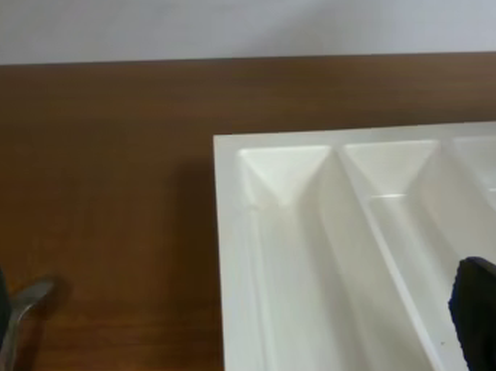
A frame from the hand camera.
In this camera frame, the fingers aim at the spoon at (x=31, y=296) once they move down.
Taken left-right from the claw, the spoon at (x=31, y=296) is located 0.13 m left.
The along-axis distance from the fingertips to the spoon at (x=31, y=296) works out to 0.14 m.
